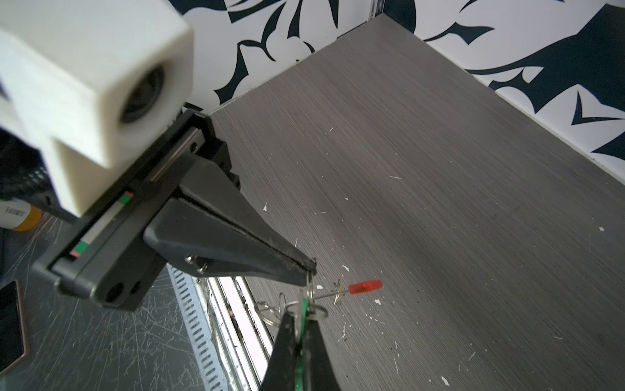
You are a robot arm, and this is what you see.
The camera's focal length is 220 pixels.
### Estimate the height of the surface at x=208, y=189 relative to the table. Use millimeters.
approx. 349 mm

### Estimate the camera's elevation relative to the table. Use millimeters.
approx. 439 mm

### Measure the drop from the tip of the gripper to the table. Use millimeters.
approx. 333 mm

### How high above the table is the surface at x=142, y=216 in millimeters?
approx. 359 mm

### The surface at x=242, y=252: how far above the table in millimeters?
approx. 338 mm

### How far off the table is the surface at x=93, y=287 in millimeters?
approx. 363 mm

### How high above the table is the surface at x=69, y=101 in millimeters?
approx. 414 mm

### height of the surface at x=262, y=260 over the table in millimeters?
approx. 333 mm

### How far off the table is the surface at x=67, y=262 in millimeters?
approx. 365 mm

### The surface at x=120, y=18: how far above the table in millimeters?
approx. 418 mm

